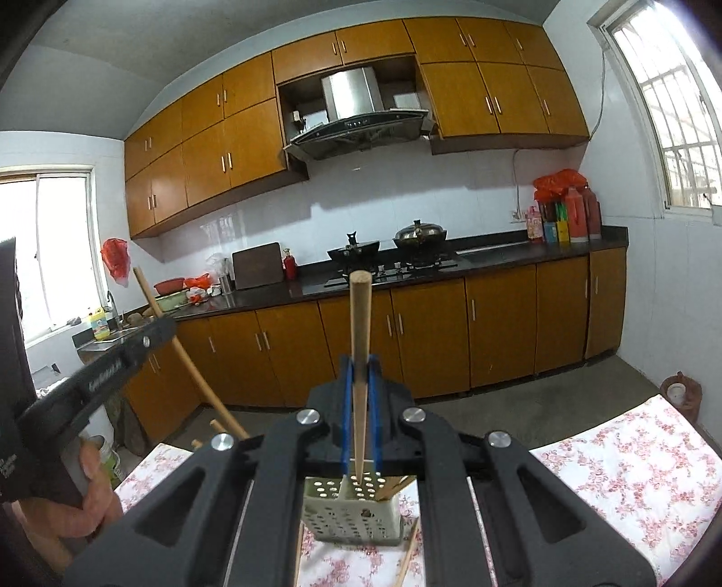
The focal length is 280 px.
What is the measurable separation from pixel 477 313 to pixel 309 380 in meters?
1.00

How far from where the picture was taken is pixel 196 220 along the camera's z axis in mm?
2008

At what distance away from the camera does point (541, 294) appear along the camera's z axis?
48.72 inches

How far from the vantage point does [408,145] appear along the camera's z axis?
1.67m

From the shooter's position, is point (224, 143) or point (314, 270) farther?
point (314, 270)

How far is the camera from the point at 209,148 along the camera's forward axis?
4.823 ft

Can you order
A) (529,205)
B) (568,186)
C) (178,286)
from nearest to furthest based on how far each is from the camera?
1. (568,186)
2. (529,205)
3. (178,286)

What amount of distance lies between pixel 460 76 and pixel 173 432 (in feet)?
9.54

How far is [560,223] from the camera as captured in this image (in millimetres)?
1426

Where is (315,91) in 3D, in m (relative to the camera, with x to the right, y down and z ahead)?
(-0.305, -1.394, 1.519)

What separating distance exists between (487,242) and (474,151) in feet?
2.10

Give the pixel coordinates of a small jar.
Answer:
(677, 393)

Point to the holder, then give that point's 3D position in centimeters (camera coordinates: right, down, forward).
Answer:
(357,519), at (-0.3, 26.0, 24.4)

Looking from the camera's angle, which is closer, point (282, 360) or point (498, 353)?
point (498, 353)

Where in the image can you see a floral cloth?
[632, 479]

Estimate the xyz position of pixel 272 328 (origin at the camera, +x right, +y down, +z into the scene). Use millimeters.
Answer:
(-481, 183, 1475)

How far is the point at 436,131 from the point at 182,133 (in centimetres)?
176.4

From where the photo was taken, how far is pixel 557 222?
1.44 metres

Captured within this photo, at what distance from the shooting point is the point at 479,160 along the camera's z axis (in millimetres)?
1618

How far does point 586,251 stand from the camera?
1134 mm
